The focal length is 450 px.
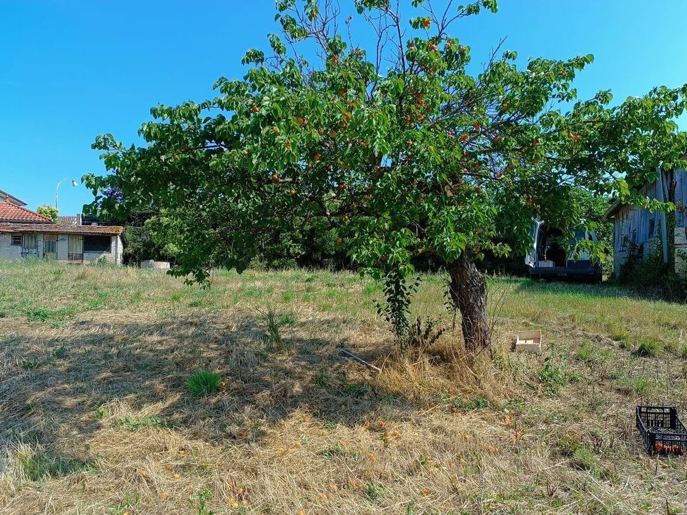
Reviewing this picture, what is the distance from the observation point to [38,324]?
7.88 m

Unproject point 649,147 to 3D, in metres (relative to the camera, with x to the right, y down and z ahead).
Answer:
(2.86, -1.03, 4.21)

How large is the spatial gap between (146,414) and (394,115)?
380 cm

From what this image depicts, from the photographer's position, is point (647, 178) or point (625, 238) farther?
point (625, 238)

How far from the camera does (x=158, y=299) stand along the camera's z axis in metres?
10.1

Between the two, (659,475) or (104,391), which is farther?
(104,391)

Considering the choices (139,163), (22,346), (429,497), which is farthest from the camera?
(22,346)

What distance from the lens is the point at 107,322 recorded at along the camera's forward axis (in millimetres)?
8135

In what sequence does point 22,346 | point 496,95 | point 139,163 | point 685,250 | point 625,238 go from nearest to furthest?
point 139,163, point 496,95, point 22,346, point 685,250, point 625,238

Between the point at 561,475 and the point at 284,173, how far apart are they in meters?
3.39

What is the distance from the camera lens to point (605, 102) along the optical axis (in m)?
4.50

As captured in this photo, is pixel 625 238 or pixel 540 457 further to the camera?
pixel 625 238

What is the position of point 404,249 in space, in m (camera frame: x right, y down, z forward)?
(0.47, -0.06, 3.45)

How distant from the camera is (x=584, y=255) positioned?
1555 centimetres

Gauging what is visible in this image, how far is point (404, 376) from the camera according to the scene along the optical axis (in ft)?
17.1

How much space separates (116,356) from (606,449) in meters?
6.00

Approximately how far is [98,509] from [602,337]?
6748mm

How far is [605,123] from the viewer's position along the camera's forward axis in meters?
4.27

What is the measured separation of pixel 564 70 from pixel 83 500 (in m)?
5.53

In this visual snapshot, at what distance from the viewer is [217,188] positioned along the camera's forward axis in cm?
406

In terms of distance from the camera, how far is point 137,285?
1197cm

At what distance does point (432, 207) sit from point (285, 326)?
4.97 meters

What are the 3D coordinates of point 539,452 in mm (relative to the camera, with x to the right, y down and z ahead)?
(1587, 1584, 3661)
